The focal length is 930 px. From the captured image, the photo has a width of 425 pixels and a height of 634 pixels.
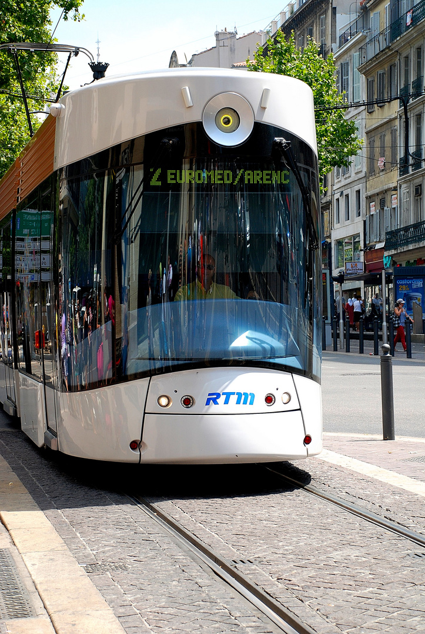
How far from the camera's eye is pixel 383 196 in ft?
169

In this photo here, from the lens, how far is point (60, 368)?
24.2ft

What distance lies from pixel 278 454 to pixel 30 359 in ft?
11.0

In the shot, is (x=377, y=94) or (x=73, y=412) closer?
(x=73, y=412)

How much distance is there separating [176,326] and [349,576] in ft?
8.41

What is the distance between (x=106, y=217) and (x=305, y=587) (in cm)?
338

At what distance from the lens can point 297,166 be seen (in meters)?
7.09

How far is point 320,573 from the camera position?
4715 mm

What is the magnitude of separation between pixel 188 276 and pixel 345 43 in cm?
5435

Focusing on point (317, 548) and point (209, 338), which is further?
point (209, 338)

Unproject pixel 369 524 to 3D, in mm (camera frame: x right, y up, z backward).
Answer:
(986, -1305, -5828)

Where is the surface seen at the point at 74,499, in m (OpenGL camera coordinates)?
(-1.01, -1.34, -6.79)

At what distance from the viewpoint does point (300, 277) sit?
705cm

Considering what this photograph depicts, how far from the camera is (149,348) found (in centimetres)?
671

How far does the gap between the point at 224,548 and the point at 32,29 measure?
26.9 metres

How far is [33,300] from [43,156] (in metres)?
1.38

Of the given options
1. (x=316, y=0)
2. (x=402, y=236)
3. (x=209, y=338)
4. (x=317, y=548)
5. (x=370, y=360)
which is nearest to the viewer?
(x=317, y=548)

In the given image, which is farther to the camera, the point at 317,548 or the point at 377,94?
the point at 377,94

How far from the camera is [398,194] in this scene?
48.8 meters

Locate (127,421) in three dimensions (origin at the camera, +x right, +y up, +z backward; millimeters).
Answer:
(-612, -750, -6668)

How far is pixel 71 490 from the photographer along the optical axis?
7.14m

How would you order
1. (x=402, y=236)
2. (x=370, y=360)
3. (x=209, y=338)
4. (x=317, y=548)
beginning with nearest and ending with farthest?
(x=317, y=548) → (x=209, y=338) → (x=370, y=360) → (x=402, y=236)

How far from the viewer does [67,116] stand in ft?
24.2
